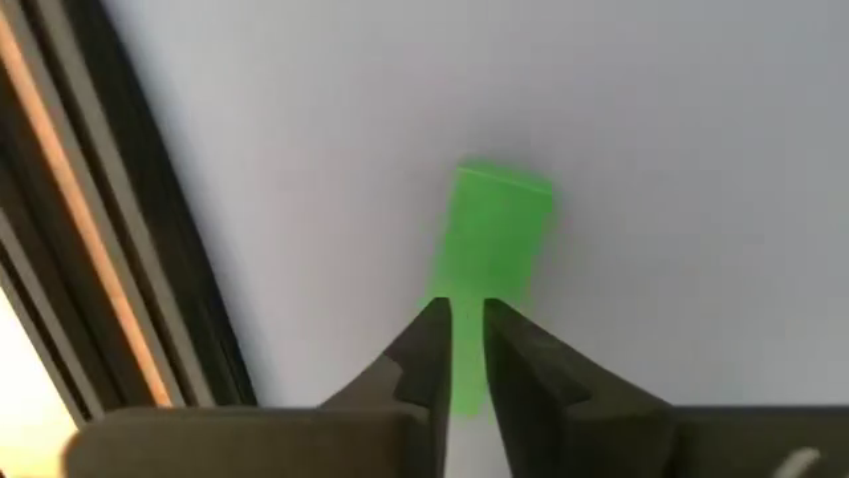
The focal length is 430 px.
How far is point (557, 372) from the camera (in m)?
0.066
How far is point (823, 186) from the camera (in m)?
0.113
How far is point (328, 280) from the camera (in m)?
0.159
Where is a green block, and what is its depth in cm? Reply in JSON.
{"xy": [502, 199], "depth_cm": 12.0}
